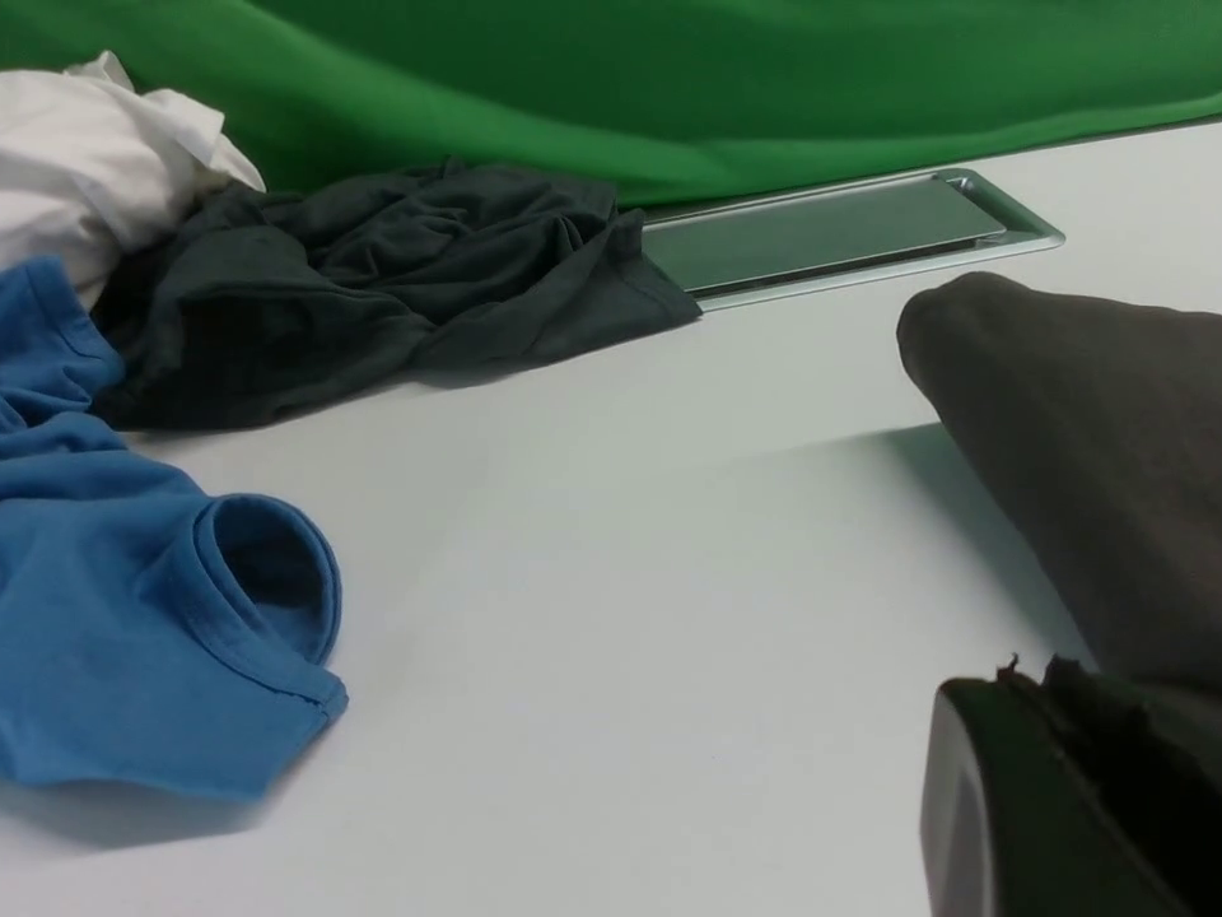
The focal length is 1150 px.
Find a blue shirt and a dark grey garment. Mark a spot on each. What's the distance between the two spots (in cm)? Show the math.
Blue shirt: pixel (71, 613), depth ≈ 33.9 cm
Dark grey garment: pixel (451, 265), depth ≈ 51.6 cm
Offset in the image plane ≈ 16.1 cm
Depth offset = 51.6 − 33.9 = 17.7 cm
Total distance = √(offset in the image plane² + depth offset²) = √(16.1² + 17.7²) = 23.9 cm
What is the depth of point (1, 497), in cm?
37.9
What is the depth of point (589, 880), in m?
0.287
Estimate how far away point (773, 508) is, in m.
0.404
